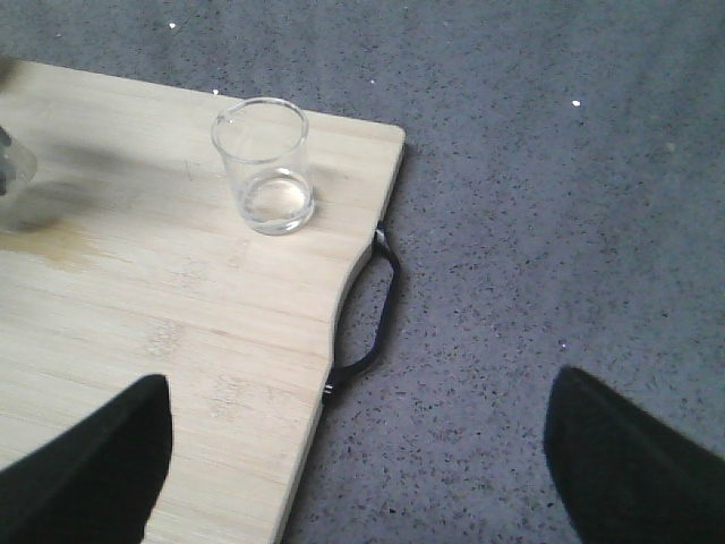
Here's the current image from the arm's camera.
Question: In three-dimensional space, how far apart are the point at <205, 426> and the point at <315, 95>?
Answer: 26.5 cm

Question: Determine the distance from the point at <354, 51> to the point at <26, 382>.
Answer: 33.4 cm

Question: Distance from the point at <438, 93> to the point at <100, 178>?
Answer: 24.6 cm

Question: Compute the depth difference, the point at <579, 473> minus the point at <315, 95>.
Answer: -31.8 cm

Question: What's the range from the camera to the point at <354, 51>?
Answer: 45.6 cm

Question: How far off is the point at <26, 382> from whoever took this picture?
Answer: 26.4 cm

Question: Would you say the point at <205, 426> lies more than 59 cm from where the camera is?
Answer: Nope

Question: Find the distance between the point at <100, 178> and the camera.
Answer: 34.4 cm

